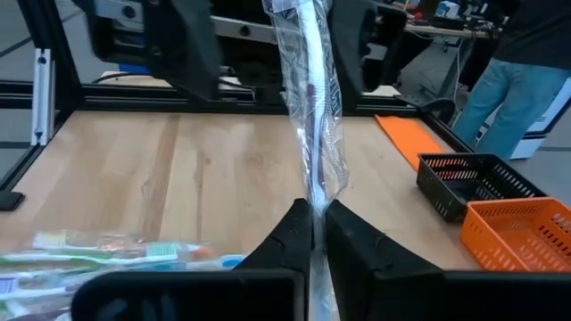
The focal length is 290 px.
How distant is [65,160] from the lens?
40.9 cm

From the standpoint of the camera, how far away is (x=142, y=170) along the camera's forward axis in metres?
0.41

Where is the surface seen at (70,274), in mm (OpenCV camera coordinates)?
(-198, 104, 262)

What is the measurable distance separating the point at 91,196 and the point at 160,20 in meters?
0.32

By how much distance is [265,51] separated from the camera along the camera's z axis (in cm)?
17.7

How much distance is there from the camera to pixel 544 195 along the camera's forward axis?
0.41 meters

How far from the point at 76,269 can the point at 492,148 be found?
82.02 inches

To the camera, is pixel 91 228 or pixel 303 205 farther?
pixel 91 228

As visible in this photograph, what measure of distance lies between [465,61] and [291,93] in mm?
2966

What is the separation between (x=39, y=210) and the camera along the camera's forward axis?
0.34m

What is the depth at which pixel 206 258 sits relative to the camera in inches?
11.89

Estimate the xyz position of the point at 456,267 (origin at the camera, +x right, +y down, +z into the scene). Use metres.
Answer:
(0.210, 0.132, 0.353)

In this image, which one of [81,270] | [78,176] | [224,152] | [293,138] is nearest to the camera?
[81,270]

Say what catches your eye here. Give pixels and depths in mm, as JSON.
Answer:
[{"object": "wrapped toothbrush", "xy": [314, 117], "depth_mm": 107}]

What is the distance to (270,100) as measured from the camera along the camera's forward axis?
58.8cm

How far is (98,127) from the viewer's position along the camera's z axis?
480 mm

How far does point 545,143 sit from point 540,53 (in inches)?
59.77

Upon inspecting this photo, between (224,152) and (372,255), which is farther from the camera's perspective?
(224,152)
